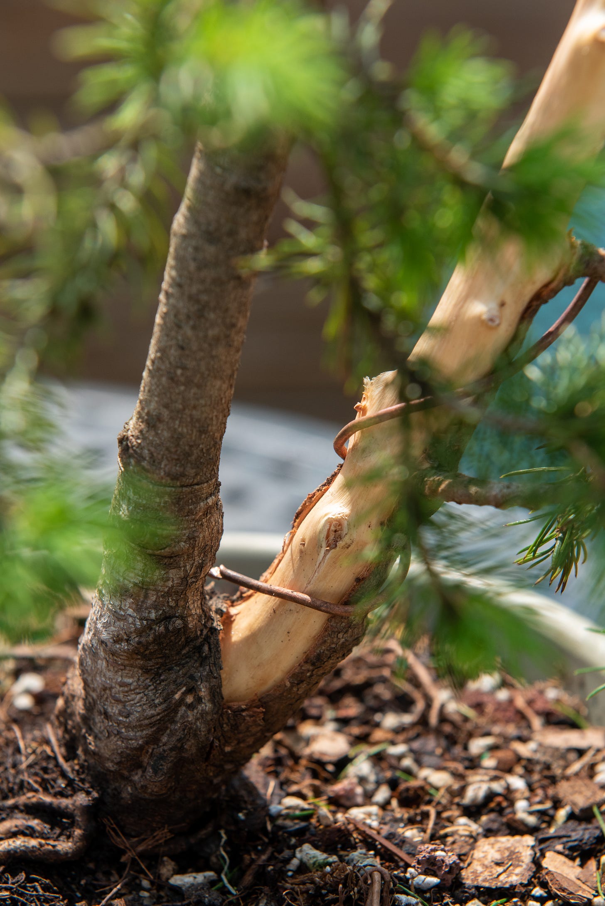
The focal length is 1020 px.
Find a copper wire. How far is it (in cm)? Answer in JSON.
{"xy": [283, 592], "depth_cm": 29.3}
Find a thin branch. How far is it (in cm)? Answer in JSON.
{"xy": [480, 491], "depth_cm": 24.6}
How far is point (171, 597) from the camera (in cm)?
29.6
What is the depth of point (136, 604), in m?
0.294
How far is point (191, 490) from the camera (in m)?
0.284
